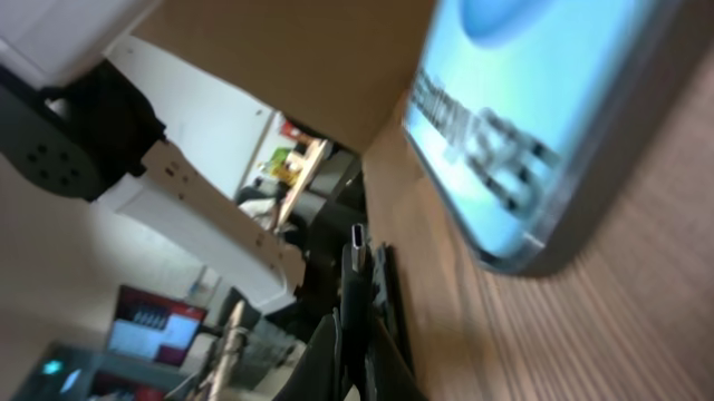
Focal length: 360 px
Between the spot at (50, 335) and the spot at (386, 250), the nearer to the camera turns out to be the spot at (386, 250).
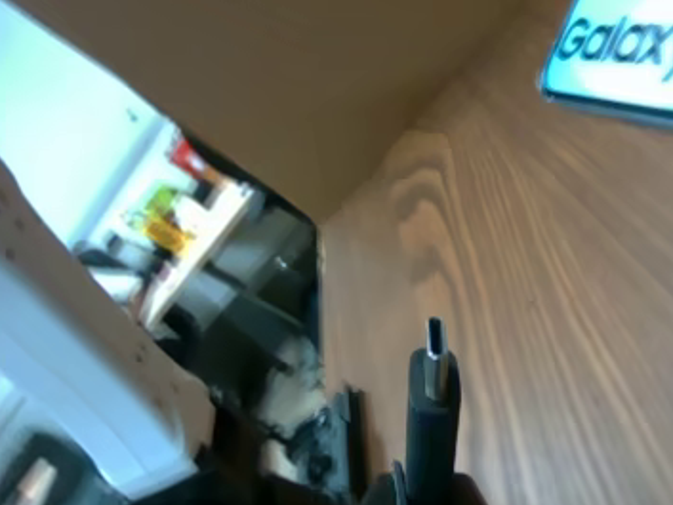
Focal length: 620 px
Between the spot at (498, 235) and the spot at (180, 395), the nearer to the camera turns out to be the spot at (180, 395).
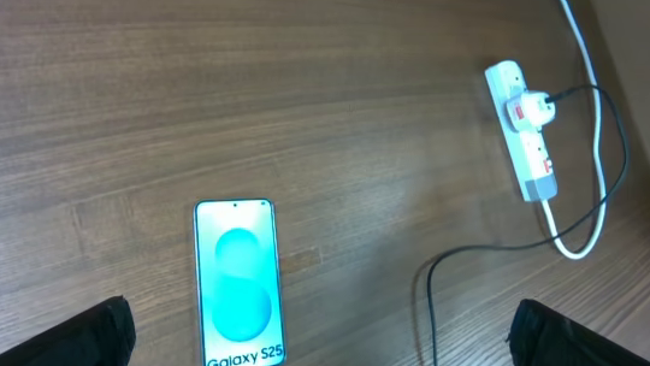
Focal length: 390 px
Between the spot at (58, 224) and the spot at (386, 23), the nearer to the camera turns out to be the spot at (58, 224).
